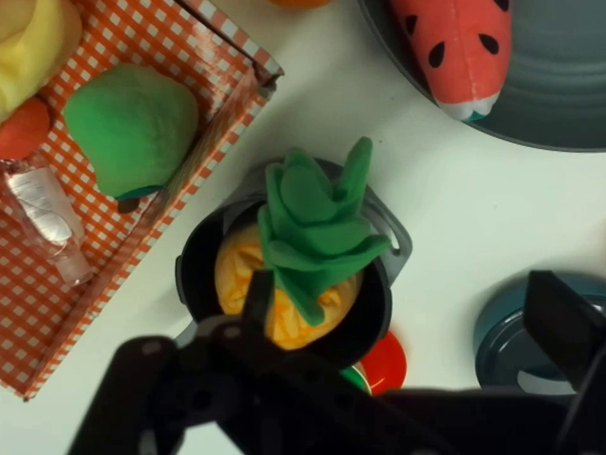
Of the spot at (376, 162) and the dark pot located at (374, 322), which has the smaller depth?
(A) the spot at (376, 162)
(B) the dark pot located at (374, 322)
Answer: (B) the dark pot located at (374, 322)
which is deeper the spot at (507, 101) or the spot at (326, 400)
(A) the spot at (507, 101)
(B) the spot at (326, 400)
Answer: (A) the spot at (507, 101)
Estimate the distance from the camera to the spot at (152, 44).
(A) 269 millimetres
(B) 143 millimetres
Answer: (A) 269 millimetres
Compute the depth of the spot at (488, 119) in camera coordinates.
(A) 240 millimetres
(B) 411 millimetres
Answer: (A) 240 millimetres
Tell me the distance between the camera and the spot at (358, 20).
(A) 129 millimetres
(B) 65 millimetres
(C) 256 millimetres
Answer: (C) 256 millimetres
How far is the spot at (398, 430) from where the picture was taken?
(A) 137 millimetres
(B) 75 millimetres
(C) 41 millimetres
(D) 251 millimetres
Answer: (B) 75 millimetres
